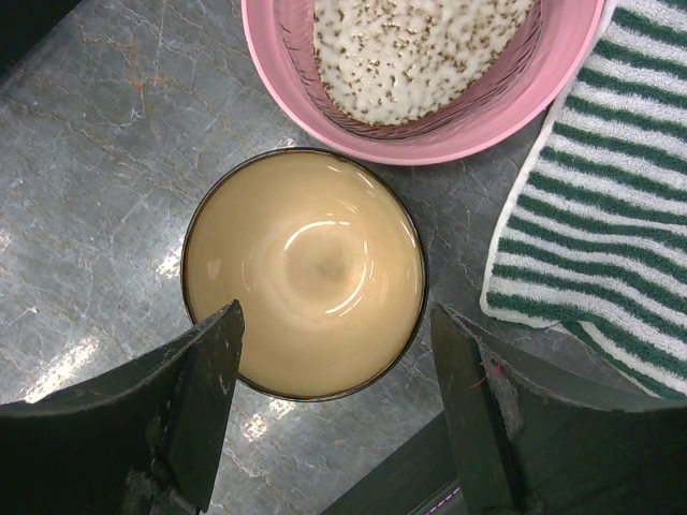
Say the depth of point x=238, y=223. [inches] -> Approximately 9.4 inches.
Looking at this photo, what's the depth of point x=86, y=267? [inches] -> Approximately 11.9 inches.
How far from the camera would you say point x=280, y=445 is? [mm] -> Approximately 292 millimetres.
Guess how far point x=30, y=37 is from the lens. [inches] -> Approximately 10.5 inches.
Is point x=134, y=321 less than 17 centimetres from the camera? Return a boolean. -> False
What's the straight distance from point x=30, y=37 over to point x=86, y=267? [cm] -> Approximately 15.3 centimetres.
